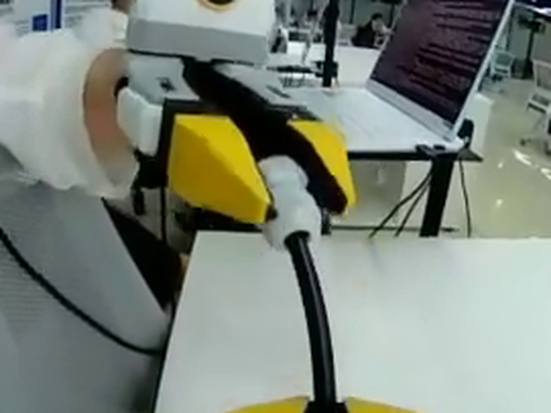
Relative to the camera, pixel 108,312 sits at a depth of 0.33 m.
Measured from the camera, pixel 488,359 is 0.37 m away.
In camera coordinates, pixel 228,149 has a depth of 0.14 m.
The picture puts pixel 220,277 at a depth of 0.49 m.
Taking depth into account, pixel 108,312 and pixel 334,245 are 0.32 m apart.
